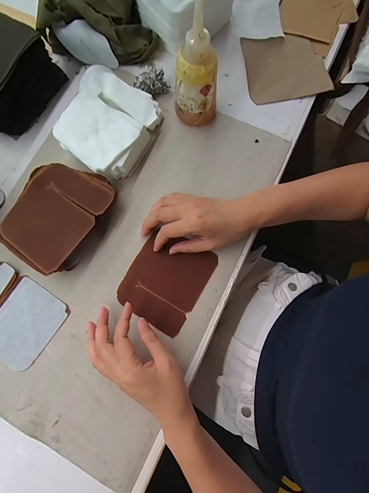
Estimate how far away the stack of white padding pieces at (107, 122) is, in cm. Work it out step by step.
Edges: (140, 89), (91, 170)
Physical span ≈ 14.7 cm
Span in the image = √((140 - 91)² + (170 - 89)²) = 95 px
Focal length ≈ 240 px
Depth = focal length × physical span / span in the image = 240 × 14.7 / 95 = 37.1 cm
